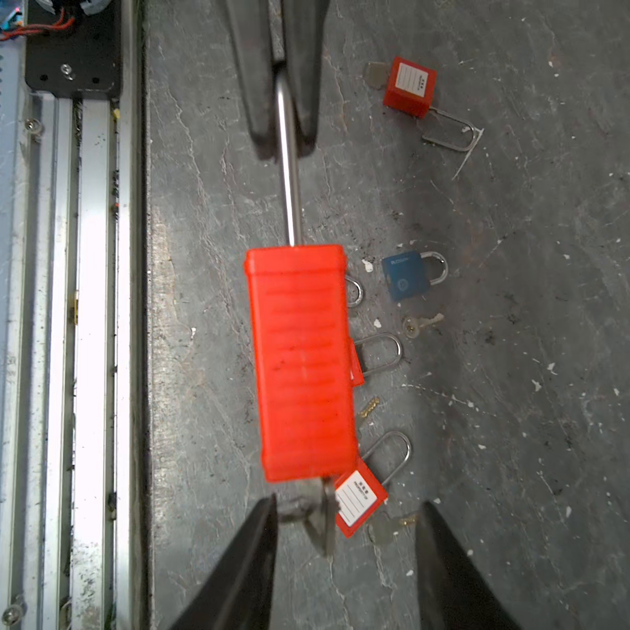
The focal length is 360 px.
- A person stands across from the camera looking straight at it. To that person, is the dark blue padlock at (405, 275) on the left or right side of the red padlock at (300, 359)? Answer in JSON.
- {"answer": "left"}
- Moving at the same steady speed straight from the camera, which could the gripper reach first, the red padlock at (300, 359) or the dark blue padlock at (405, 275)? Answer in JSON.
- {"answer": "the red padlock"}
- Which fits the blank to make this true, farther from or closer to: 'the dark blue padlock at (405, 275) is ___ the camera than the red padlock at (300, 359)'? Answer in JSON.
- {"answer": "farther from"}
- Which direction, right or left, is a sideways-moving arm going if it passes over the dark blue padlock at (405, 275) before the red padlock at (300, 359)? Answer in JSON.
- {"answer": "left"}
